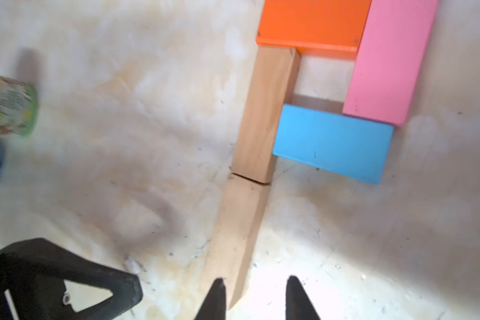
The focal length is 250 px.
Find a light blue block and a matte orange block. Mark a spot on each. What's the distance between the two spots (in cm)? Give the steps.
Light blue block: at (334, 141), depth ≈ 13.0 cm
Matte orange block: at (311, 20), depth ≈ 13.7 cm
Gap across the image ≈ 6.4 cm
Depth gap = 13.7 - 13.0 = 0.7 cm
Distance = √(gap across the image² + depth gap²) = √(6.4² + 0.7²) = 6.4 cm
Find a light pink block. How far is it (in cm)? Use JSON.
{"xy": [391, 53], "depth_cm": 12.0}
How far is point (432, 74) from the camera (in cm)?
12.5
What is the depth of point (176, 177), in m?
0.191
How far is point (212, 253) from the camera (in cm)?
15.8
